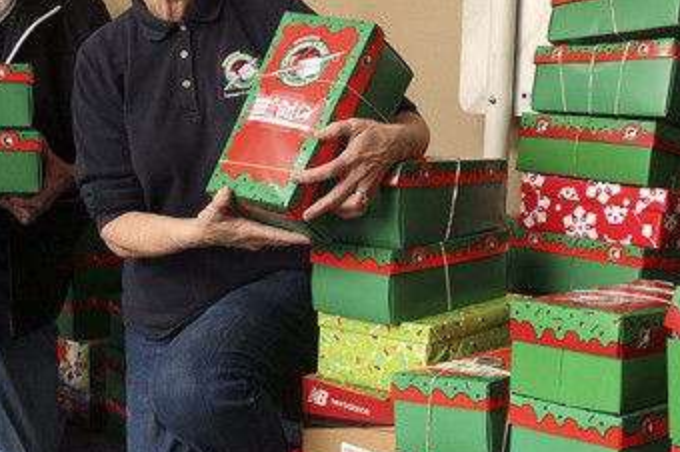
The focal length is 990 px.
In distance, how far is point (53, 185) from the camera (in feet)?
6.27

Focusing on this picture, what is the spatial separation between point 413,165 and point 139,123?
505mm

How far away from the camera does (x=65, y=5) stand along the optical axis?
82.6 inches

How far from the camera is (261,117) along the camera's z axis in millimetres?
1423

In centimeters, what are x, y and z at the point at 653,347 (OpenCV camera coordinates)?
(38, 15, 119)

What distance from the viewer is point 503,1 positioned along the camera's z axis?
2.11 metres

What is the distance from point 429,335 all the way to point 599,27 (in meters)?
0.62

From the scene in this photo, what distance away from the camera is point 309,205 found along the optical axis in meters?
1.37

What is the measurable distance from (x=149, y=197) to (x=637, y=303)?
846mm

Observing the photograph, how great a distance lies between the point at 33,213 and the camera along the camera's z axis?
192cm

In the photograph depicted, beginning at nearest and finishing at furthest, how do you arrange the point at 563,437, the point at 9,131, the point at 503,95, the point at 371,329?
1. the point at 563,437
2. the point at 371,329
3. the point at 9,131
4. the point at 503,95

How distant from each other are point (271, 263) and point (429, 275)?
0.99ft

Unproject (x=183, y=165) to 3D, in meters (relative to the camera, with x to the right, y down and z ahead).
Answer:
(-0.26, -0.10, 1.66)

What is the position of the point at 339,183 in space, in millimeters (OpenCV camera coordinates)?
(-1, -60, 1380)

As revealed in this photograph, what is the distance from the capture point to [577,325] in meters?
1.17

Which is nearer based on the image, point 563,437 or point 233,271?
point 563,437

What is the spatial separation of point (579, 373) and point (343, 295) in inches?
16.5

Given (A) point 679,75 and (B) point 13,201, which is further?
(B) point 13,201

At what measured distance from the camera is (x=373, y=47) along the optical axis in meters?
1.43

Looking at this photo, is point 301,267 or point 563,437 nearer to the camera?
point 563,437

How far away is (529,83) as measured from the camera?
7.13 feet

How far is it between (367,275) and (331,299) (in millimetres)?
87

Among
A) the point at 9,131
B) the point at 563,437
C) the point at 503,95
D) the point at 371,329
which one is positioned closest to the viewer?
the point at 563,437
